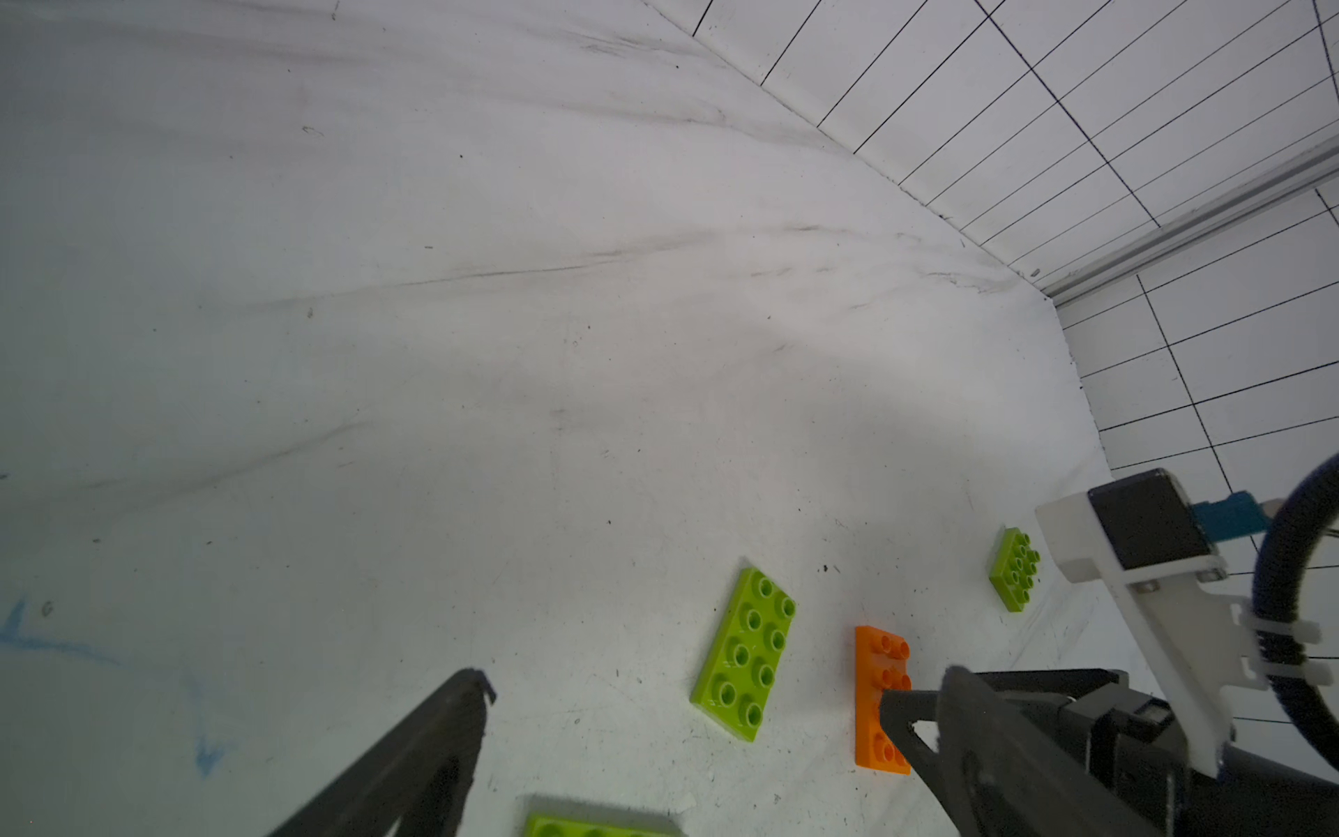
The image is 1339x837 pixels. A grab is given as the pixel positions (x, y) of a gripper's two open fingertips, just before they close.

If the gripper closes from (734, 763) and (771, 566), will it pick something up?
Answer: Yes

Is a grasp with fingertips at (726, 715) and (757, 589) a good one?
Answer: No

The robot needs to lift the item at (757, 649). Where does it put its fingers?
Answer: [[702, 612], [782, 681]]

